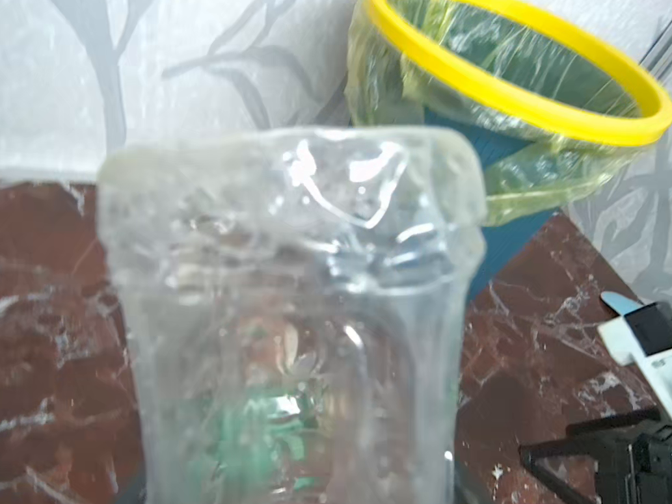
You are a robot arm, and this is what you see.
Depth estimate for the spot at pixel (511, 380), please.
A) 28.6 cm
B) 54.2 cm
B)
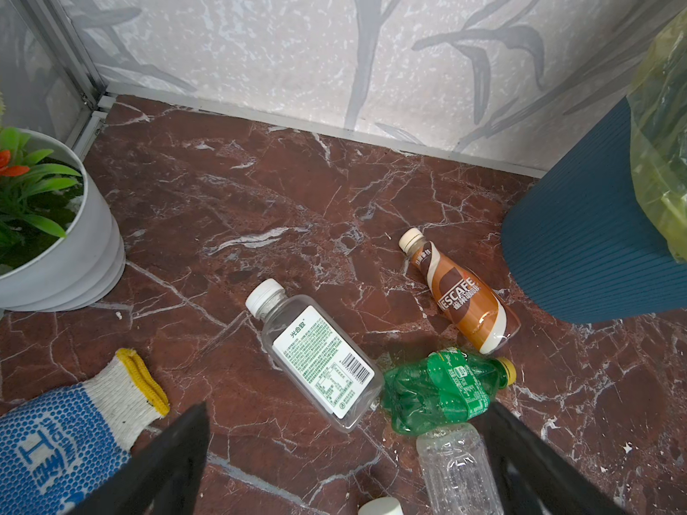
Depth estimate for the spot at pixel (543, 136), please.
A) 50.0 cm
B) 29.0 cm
A)
